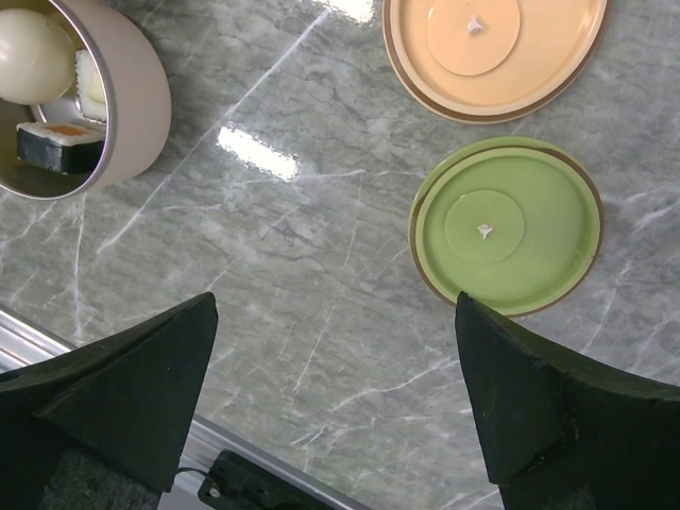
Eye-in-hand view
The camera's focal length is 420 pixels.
Estimate how far from the lens the surface at (292, 78) is. Report lengths in centimetres.
=> 25.5
Is the surface at (623, 358) further back in the scene than the surface at (140, 267)? Return a boolean.
=> False
How long would a straight line from the surface at (623, 358) to the surface at (324, 52) be? Report lengths in centimetres.
=> 27.7
Report the point-to-point distance between the surface at (148, 134) and the surface at (140, 267). Report lengths in centimetres.
=> 12.0
How far is the surface at (148, 134) from me, looking through this camera? Report lengths in centimetres.
=> 25.3
From the camera, how far is the surface at (31, 169)? Report lengths in centimetres.
=> 26.3
What is the Euclidean distance between the surface at (318, 243) and the surface at (31, 169)? Report lengths in centimetres.
=> 18.9
whats closer to the camera the surface at (324, 52) or the surface at (318, 243)
=> surface at (324, 52)
